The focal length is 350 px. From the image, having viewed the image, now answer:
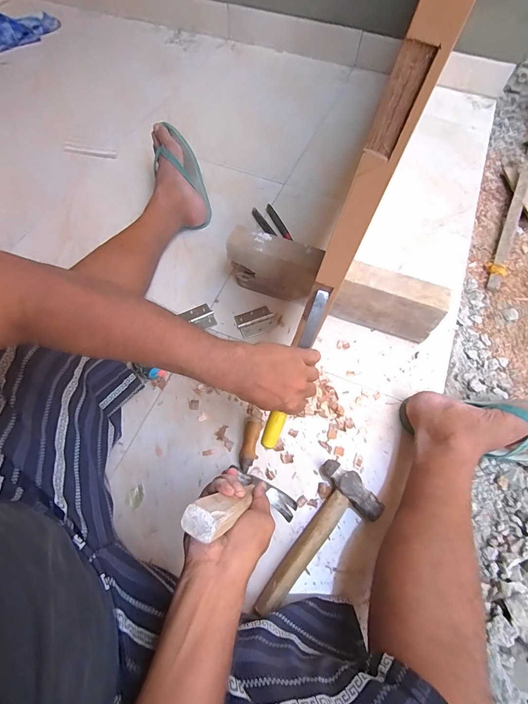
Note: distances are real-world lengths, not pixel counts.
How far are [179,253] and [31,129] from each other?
0.68m

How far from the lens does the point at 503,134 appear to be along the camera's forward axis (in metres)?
1.12

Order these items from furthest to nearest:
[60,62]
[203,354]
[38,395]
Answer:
[60,62] → [38,395] → [203,354]

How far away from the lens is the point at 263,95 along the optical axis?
110.7 centimetres

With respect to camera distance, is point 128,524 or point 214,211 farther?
point 214,211

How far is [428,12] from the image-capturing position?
0.751 ft

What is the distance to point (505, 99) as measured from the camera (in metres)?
1.16

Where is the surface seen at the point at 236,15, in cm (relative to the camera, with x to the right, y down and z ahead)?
(-9.9, -120.2, 125.7)

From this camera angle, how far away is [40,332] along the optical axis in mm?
314

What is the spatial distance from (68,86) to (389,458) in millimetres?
1463

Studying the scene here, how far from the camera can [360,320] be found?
719 mm

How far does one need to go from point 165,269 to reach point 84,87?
0.82m

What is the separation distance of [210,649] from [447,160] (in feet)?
4.02

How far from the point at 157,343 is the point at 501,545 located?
0.59m

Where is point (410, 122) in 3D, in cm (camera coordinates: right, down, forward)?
(11.7, -18.3, 28.2)

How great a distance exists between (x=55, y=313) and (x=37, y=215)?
74.0 cm

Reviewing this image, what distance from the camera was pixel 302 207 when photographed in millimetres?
883

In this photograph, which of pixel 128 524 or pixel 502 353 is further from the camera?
pixel 502 353

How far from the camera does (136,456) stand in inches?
23.65

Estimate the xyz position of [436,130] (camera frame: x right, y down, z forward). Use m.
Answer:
(0.524, -0.672, 1.071)

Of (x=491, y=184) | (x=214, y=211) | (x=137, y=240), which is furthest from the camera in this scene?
(x=491, y=184)

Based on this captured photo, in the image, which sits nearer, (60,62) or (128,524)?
(128,524)

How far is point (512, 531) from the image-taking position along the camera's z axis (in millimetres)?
544
